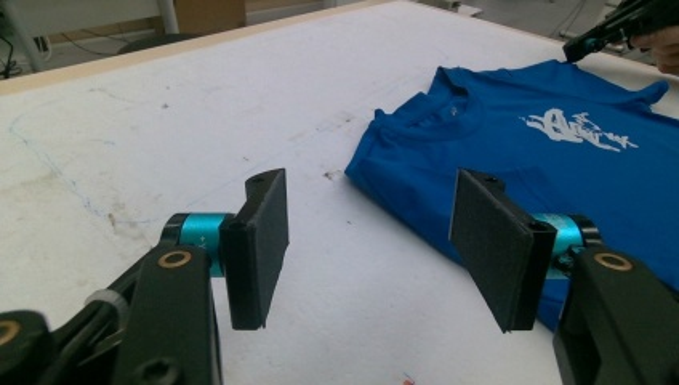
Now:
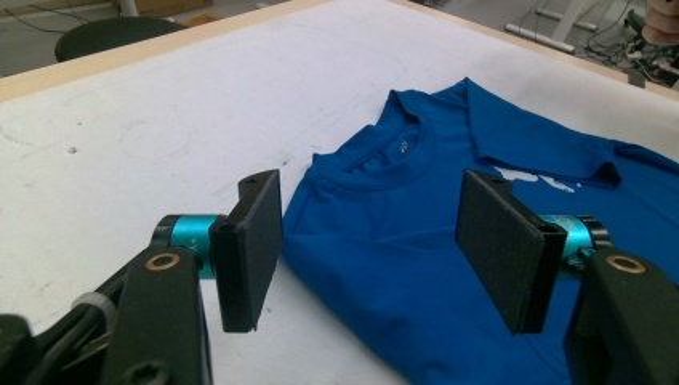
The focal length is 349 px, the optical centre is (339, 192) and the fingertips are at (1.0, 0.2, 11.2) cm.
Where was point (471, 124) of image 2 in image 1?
[515, 96]
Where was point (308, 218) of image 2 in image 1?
[376, 157]
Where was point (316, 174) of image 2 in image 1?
[379, 124]
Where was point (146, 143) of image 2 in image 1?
[225, 103]
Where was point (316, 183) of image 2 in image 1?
[380, 131]
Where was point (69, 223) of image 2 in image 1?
[170, 155]
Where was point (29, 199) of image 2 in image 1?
[136, 138]
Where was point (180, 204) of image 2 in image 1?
[261, 146]
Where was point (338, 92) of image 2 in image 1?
[388, 71]
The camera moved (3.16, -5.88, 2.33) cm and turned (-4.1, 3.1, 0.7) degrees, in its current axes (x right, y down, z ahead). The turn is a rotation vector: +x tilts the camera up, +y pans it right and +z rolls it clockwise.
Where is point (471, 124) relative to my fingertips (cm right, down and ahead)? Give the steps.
Same point in image 1: (515, 96)
Lens distortion: small
Corrected for the turn = (515, 96) rotated by (4.1, -3.1, -0.7) degrees = (494, 69)
Parallax in y = 69 - 124 = -55 px
Pixels from centre = 69 - 192 = -123 px
Depth = (focal length · move down - pixels from centre · move ahead) / parallax = (349 · (-5.88) - (-123) · 2.33) / (-55) = (-2052.12 - (-286.59)) / (-55) = -1765.53 / (-55) = 32.1 cm
Right of the camera = (x - centre x) · depth / focal length = (471 - 339) · 32.1 / 349 = 12.1 cm
Down from the camera = (y - centre y) · depth / focal length = (124 - 192) · 32.1 / 349 = -6.3 cm
Offset = (right, down, depth) - fingertips = (12.1, -6.3, 32.1) - (1.0, 0.2, 11.2) = (11.1, -6.5, 20.9) cm
Would closing now pinch that exact spot? no
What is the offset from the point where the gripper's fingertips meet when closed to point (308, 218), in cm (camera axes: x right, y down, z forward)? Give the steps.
Same point in image 1: (376, 157)
Lens distortion: small
Corrected for the turn = (376, 157) rotated by (4.1, -3.1, -0.7) degrees = (357, 131)
Parallax in y = 131 - 218 = -87 px
Pixels from centre = 131 - 192 = -61 px
Depth = (focal length · move down - pixels from centre · move ahead) / parallax = (349 · (-5.88) - (-61) · 2.33) / (-87) = (-2052.12 - (-142.13)) / (-87) = -1909.99 / (-87) = 22.0 cm
Right of the camera = (x - centre x) · depth / focal length = (308 - 339) · 22.0 / 349 = -2.0 cm
Down from the camera = (y - centre y) · depth / focal length = (218 - 192) · 22.0 / 349 = 1.6 cm
Offset = (right, down, depth) - fingertips = (-2.0, 1.6, 22.0) - (1.0, 0.2, 11.2) = (-3.0, 1.4, 10.8) cm
Would closing now pinch that exact spot? no
